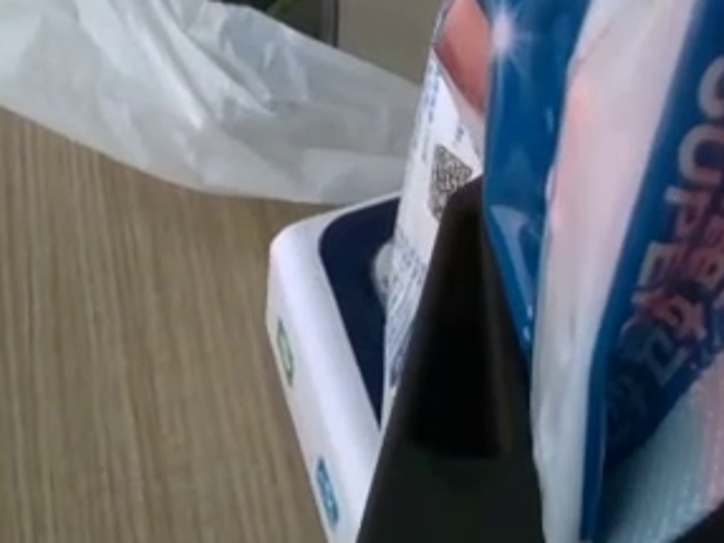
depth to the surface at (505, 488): 8 centimetres
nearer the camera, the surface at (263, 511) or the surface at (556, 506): The surface at (556, 506)
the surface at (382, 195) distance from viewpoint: 26 centimetres
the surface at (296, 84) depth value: 24 centimetres
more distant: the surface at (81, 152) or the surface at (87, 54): The surface at (81, 152)
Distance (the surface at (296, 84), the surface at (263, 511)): 13 centimetres
